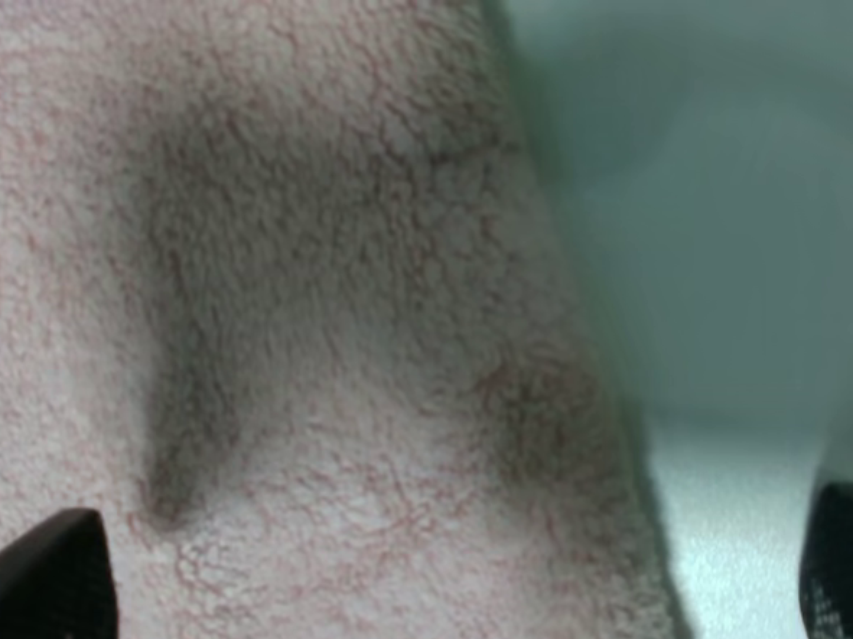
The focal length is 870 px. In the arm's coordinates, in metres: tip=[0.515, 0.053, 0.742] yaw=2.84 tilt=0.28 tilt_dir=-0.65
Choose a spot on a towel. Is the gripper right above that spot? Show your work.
Towel: pixel (267, 323)
Going straight down, the gripper lands at: (448, 565)
Gap right in the image: about -0.026 m
Gap up in the image: about 0.034 m
Image right, in the arm's axes = (cos(yaw), sin(yaw)) = (cos(2.84), sin(2.84)) = (-0.955, 0.297)
Image up, in the arm's axes = (-sin(yaw), cos(yaw)) = (-0.297, -0.955)
Move = gap right * image right + gap up * image up = -0.026 * (-0.955, 0.297) + 0.034 * (-0.297, -0.955) = (0.015, -0.040) m
New position = tip + move = (0.515, 0.053) + (0.015, -0.040) = (0.530, 0.013) m
Length of the move = sqrt(0.015^2 + (-0.040)^2) = 0.043 m
Lined up (within 0.02 m)? 0.043 >= 0.02, so no
